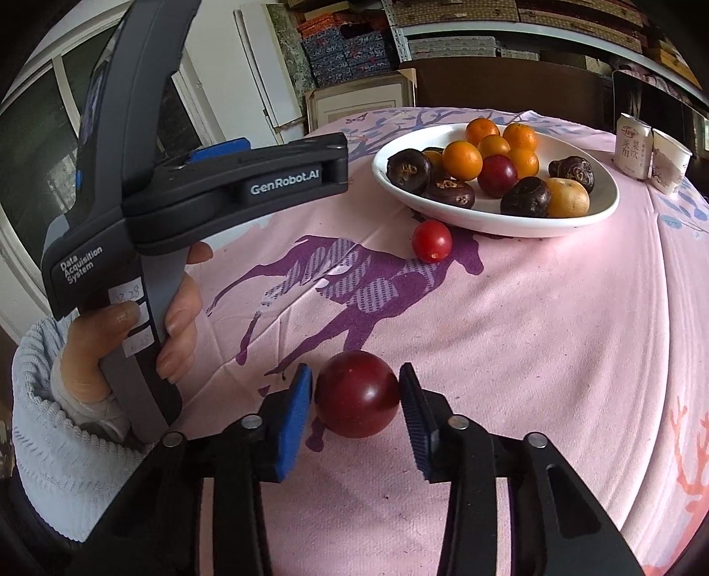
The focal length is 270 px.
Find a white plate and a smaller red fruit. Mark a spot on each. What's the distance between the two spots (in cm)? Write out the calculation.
White plate: pixel (483, 219), depth ≈ 15.2 cm
Smaller red fruit: pixel (432, 240), depth ≈ 17.0 cm
Difference across the image ≈ 3.2 cm
Depth difference = 17.0 − 15.2 = 1.8 cm
Straight-line distance = √(difference across the image² + depth difference²) = √(3.2² + 1.8²) = 3.7 cm
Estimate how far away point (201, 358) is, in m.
0.183
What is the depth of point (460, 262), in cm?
18.1
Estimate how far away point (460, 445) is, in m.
0.067
